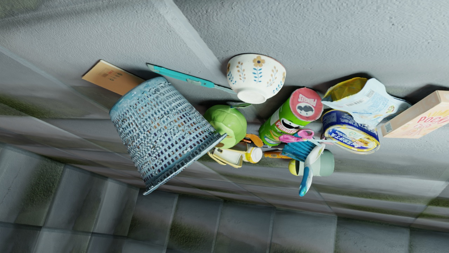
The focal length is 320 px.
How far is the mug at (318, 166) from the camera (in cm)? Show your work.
Edge pixels: (296, 173), (334, 159)
Physical size across the line of sight ≈ 12.8 cm
Apparent size = √((334 - 296)² + (173 - 159)²) = 40 px
Depth = focal length × physical size / apparent size = 320 × 12.8 / 40 = 102.4 cm
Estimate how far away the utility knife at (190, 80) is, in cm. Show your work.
Edge pixels: (147, 66), (234, 91)
Physical size across the line of sight ≈ 19.7 cm
Apparent size = √((234 - 147)² + (91 - 66)²) = 91 px
Depth = focal length × physical size / apparent size = 320 × 19.7 / 91 = 69.3 cm
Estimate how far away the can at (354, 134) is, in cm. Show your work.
Edge pixels: (321, 118), (379, 146)
Physical size across the line of sight ≈ 14.7 cm
Apparent size = √((379 - 321)² + (146 - 118)²) = 64 px
Depth = focal length × physical size / apparent size = 320 × 14.7 / 64 = 73.5 cm
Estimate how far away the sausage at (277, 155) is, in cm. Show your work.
Edge pixels: (264, 156), (290, 157)
Physical size across the line of sight ≈ 8.9 cm
Apparent size = √((290 - 264)² + (157 - 156)²) = 26 px
Depth = focal length × physical size / apparent size = 320 × 8.9 / 26 = 109.5 cm
